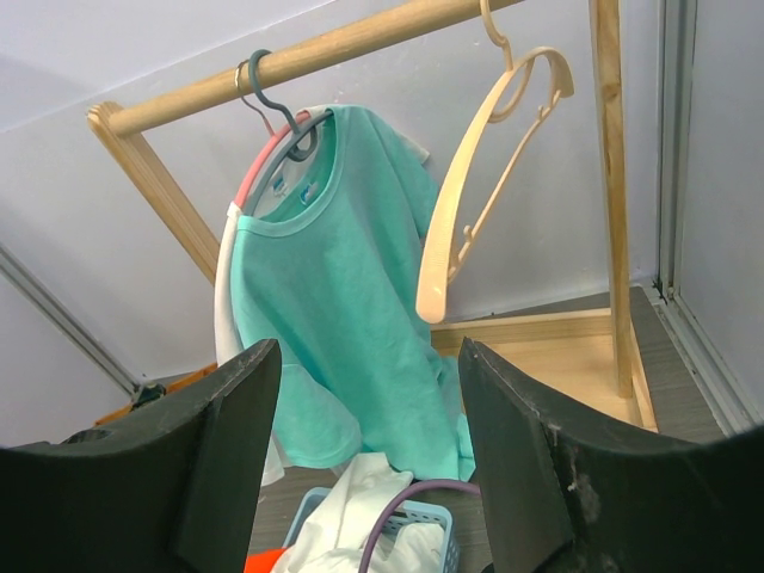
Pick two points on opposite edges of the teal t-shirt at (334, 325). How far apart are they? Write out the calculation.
Actual span ≈ 39.1 cm
Opposite edges: (304, 108), (352, 456)
Apparent span = sqrt((352 - 304)^2 + (456 - 108)^2) = 351 px
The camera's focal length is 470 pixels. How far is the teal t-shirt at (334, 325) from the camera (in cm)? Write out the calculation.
Distance from the camera = focal length * actual span / apparent span = 470 * 39.1 / 351 = 52.4 cm
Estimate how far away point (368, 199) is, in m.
0.604
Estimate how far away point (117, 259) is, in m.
0.918
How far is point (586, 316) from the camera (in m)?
0.750
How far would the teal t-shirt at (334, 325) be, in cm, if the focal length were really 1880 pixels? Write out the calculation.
Distance from the camera = focal length * actual span / apparent span = 1880 * 39.1 / 351 = 209.4 cm
